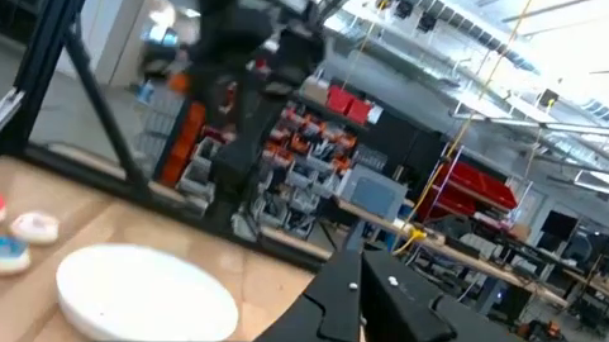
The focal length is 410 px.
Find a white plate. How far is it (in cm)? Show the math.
Location: (137, 295)
Edge pixels: (58, 291), (230, 295)
Apparent size = √((230 - 58)² + (295 - 291)²) = 172 px
True size ≈ 19.9 cm
Distance from the camera = focal length · true size / apparent size = 410 · 19.9 / 172 = 47.4 cm
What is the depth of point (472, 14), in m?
3.735
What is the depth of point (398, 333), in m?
0.068
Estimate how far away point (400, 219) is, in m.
2.396
